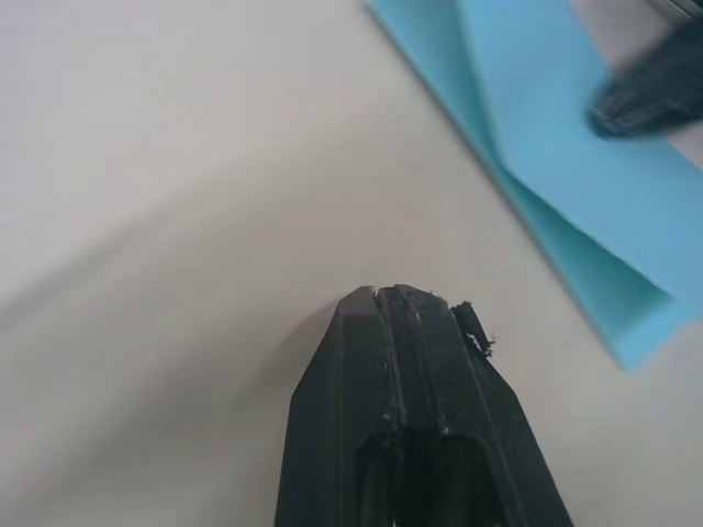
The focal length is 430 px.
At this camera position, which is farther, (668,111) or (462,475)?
(668,111)

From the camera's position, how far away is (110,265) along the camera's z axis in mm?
90

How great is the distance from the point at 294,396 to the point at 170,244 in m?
0.05

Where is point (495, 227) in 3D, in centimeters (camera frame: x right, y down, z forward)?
(4.0, -1.0, 12.0)

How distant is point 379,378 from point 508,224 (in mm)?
77

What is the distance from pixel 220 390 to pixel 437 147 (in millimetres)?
84

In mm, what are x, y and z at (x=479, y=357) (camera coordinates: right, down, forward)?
(20, 15, 68)

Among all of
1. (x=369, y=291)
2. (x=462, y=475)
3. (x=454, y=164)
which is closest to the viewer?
(x=462, y=475)

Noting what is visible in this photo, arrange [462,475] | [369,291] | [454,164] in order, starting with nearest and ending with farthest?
1. [462,475]
2. [369,291]
3. [454,164]

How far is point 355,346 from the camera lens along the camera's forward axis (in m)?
0.07

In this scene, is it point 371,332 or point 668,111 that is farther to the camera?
point 668,111

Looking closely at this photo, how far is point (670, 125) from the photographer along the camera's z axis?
13.1 cm

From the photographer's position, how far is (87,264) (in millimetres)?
89

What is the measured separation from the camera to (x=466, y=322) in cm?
8.1

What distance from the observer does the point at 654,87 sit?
0.13 m

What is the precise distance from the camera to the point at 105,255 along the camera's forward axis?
91mm

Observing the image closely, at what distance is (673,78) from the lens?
131 mm

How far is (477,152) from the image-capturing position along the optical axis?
0.12m

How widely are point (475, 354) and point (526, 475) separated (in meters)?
0.02

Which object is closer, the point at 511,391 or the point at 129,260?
the point at 511,391

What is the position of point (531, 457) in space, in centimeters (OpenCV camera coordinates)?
(2.4, 2.6, 5.6)
